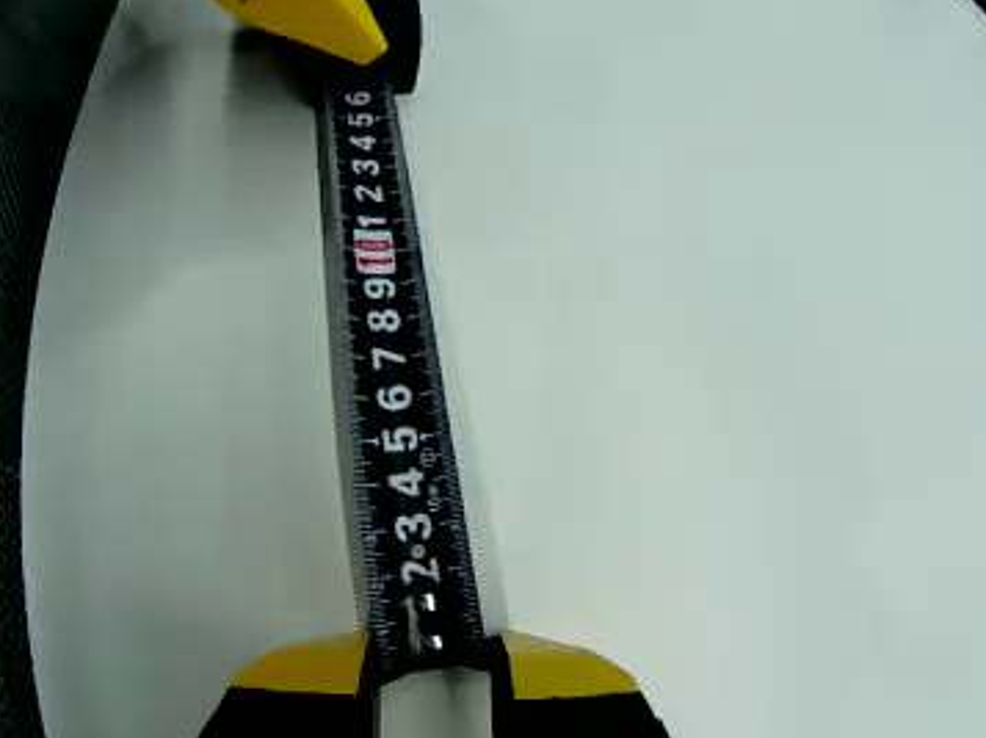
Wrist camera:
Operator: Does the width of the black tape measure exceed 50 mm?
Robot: no
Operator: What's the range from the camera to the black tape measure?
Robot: around 125 mm
